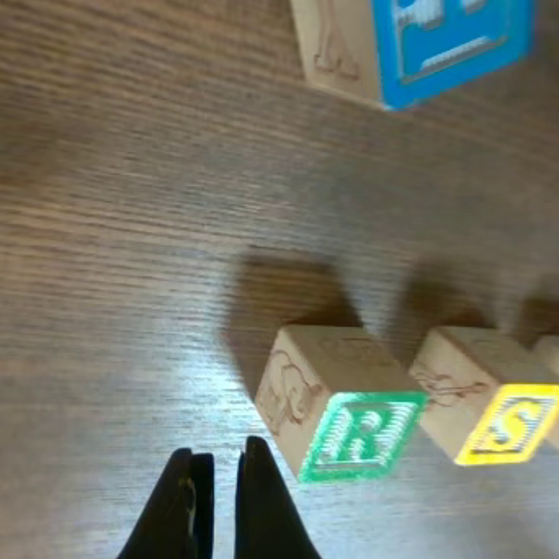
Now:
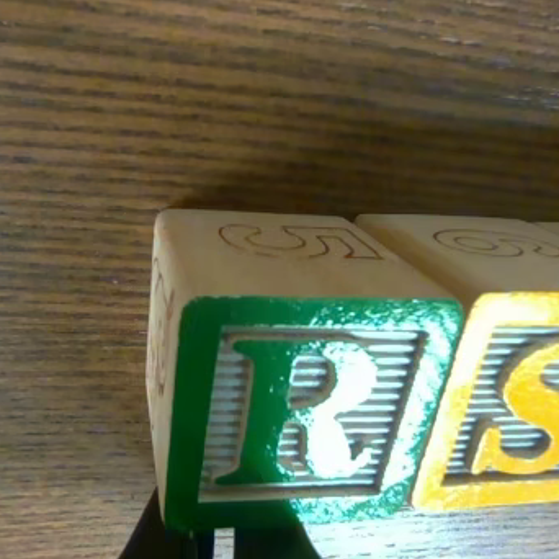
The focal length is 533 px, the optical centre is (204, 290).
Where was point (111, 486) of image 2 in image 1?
hidden
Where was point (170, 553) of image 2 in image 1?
on the gripper
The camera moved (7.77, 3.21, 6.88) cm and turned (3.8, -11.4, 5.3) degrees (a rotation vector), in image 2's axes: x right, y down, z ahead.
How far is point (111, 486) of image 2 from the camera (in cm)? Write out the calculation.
In image 1: hidden, so can't triangulate
Estimated depth: about 9.6 cm
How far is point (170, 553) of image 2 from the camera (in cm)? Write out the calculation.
In image 1: it moves with the camera, so can't triangulate
Estimated depth: about 6.2 cm
